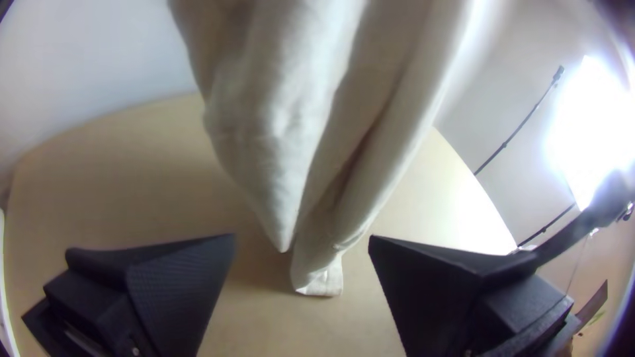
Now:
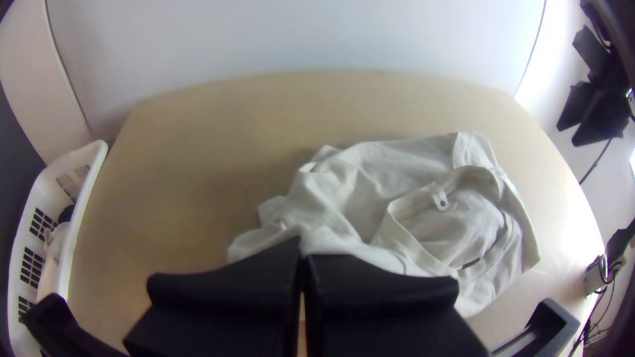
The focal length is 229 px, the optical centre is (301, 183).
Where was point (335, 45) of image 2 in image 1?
[181, 65]
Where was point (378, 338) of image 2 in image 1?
on the gripper
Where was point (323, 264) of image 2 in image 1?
on the gripper
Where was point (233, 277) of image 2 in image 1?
on the gripper
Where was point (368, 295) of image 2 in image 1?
on the gripper
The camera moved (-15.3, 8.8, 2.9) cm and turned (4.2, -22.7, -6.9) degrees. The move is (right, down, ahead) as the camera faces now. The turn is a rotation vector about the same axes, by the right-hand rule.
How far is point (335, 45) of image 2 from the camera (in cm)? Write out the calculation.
Match in image 1: (181, 65)
Lens distortion: too large to triangulate
Depth by eye ≈ 53.0 cm
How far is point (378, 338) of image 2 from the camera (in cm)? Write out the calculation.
Match in image 1: it moves with the camera, so can't triangulate
Depth by eye ≈ 3.5 cm
